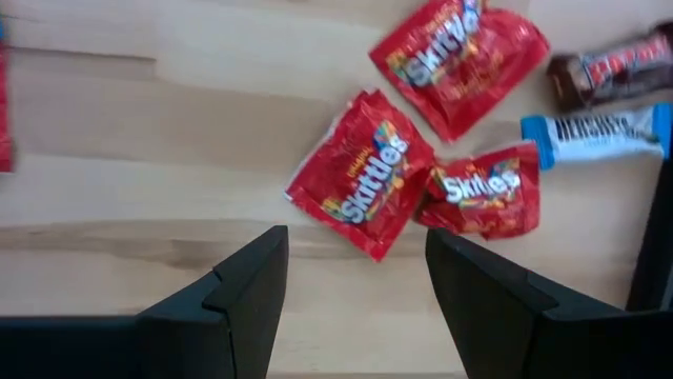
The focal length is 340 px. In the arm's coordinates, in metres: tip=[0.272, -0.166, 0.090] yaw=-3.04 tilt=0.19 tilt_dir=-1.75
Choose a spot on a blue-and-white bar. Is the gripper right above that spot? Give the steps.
Blue-and-white bar: pixel (594, 133)
Going straight down, the gripper lands at: (345, 192)
Error right in the image: about 0.152 m
Error up in the image: about 0.034 m
Image right, in the arm's axes = (cos(yaw), sin(yaw)) = (cos(-3.04), sin(-3.04)) = (-0.995, -0.101)
Image up, in the arm's axes = (-sin(yaw), cos(yaw)) = (0.101, -0.995)
Move = error right * image right + error up * image up = 0.152 * (-0.995, -0.101) + 0.034 * (0.101, -0.995) = (-0.148, -0.049) m
Goal = tip + move = (0.272, -0.166) + (-0.148, -0.049) = (0.124, -0.215) m
Length of the move = sqrt((-0.148)^2 + (-0.049)^2) = 0.156 m
Lined up (within 0.02 m)? 0.156 >= 0.02, so no
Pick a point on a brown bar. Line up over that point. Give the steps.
Brown bar: pixel (616, 68)
Going straight down, the gripper lands at: (345, 192)
Error right in the image: about 0.155 m
Error up in the image: about 0.070 m
Image right, in the arm's axes = (cos(yaw), sin(yaw)) = (cos(-3.04), sin(-3.04)) = (-0.995, -0.101)
Image up, in the arm's axes = (-sin(yaw), cos(yaw)) = (0.101, -0.995)
Move = error right * image right + error up * image up = 0.155 * (-0.995, -0.101) + 0.070 * (0.101, -0.995) = (-0.147, -0.085) m
Goal = tip + move = (0.272, -0.166) + (-0.147, -0.085) = (0.125, -0.251) m
Length of the move = sqrt((-0.147)^2 + (-0.085)^2) = 0.170 m
Lined up before moving (within 0.02 m)? 0.170 >= 0.02, so no
